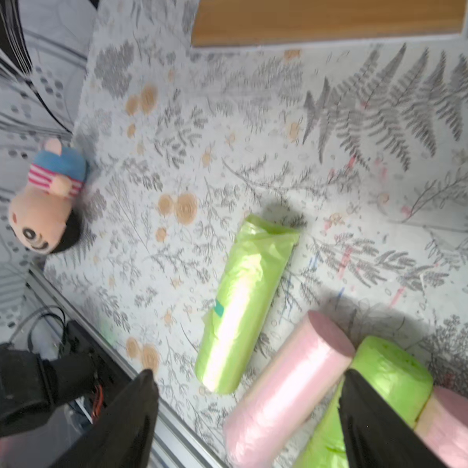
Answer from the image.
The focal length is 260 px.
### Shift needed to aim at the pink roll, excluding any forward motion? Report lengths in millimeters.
30 mm to the right, 110 mm down

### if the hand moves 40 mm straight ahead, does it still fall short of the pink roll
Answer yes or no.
yes

